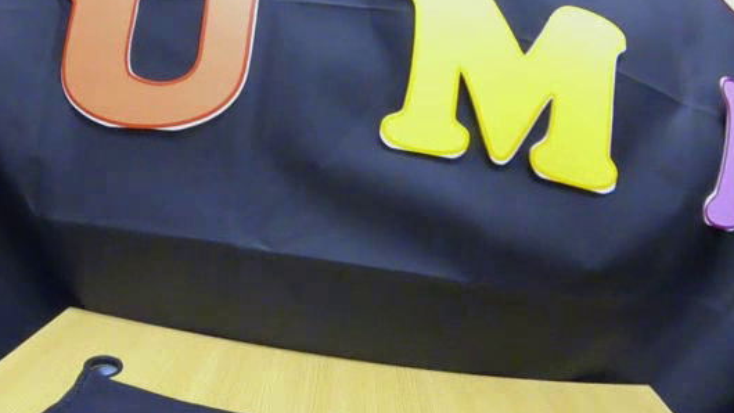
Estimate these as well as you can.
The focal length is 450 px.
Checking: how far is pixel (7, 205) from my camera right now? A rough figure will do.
0.50 meters
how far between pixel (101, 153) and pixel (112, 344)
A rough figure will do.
0.31 meters
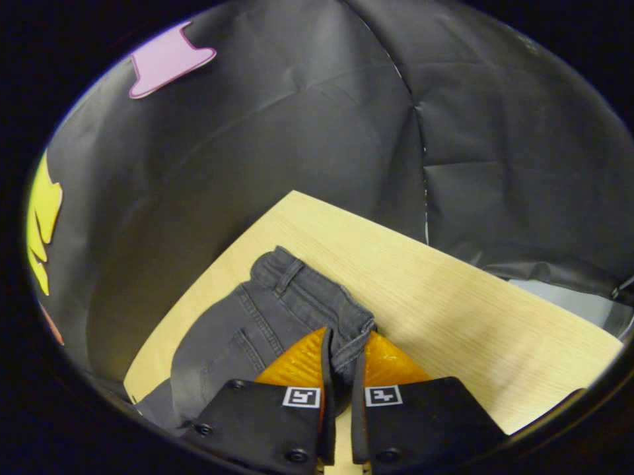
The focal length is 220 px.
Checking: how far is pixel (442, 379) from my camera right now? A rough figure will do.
0.06 meters
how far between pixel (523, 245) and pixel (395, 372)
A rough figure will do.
0.94 meters
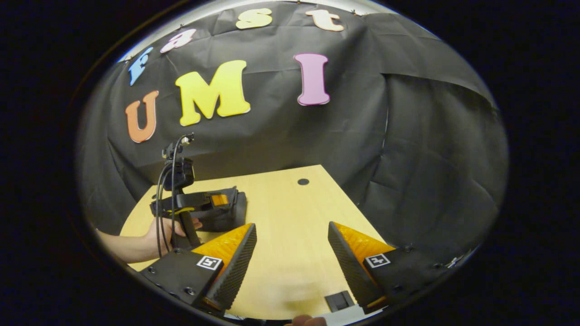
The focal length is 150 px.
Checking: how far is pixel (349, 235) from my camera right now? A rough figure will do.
0.11 meters
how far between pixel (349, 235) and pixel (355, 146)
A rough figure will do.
0.75 meters
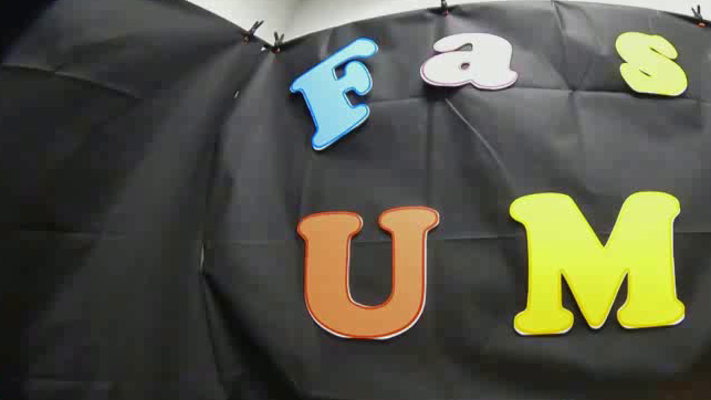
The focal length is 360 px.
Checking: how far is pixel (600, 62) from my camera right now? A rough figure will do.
0.68 meters
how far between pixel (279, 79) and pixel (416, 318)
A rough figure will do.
0.88 meters
